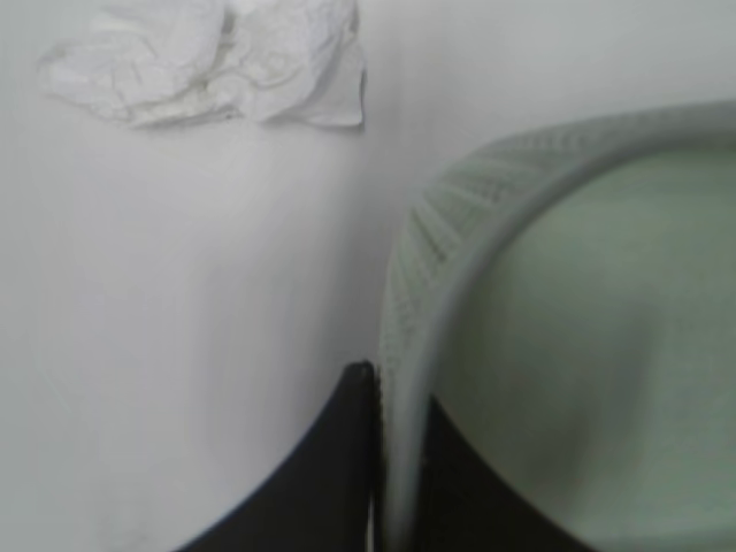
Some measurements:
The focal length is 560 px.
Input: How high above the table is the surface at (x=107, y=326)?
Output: Around 0.0 centimetres.
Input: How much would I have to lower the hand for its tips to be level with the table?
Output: Around 10.2 centimetres.
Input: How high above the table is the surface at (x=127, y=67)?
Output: Around 1.9 centimetres.
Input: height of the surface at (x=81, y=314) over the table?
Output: Around 0.0 centimetres.
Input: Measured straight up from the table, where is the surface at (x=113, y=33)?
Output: Around 1.7 centimetres.
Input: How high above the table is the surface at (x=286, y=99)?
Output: Around 2.3 centimetres.
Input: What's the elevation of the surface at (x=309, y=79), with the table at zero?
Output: Around 2.8 centimetres.
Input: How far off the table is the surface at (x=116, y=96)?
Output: Around 1.8 centimetres.
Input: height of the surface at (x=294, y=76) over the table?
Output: Around 2.5 centimetres.
